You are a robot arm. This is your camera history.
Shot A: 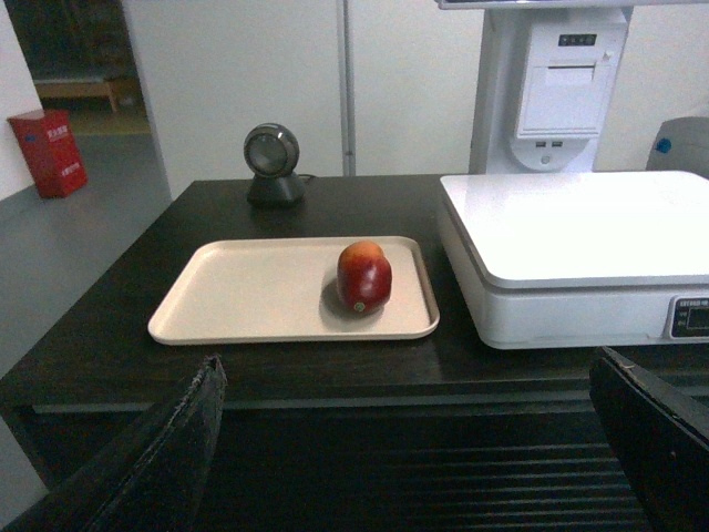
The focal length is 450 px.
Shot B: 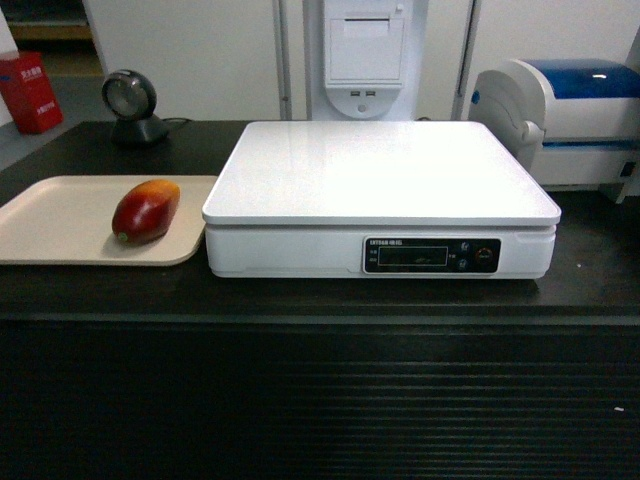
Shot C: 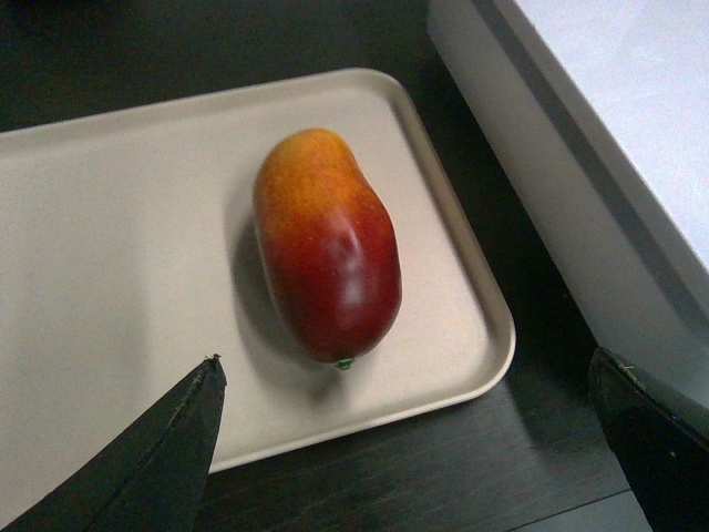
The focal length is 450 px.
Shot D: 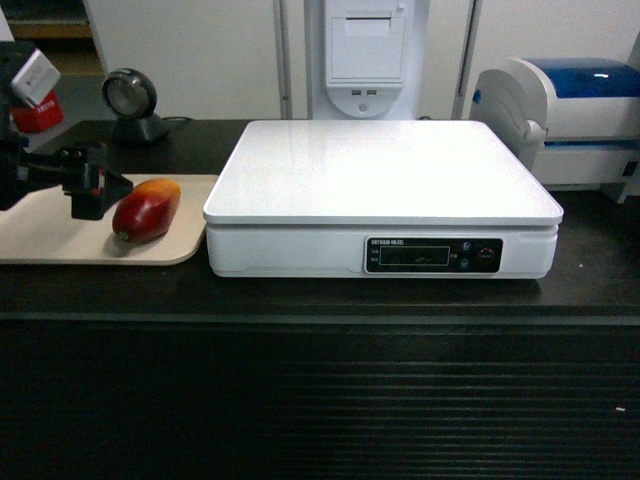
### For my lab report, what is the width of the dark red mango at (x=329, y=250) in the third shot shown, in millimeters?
About 57 millimetres

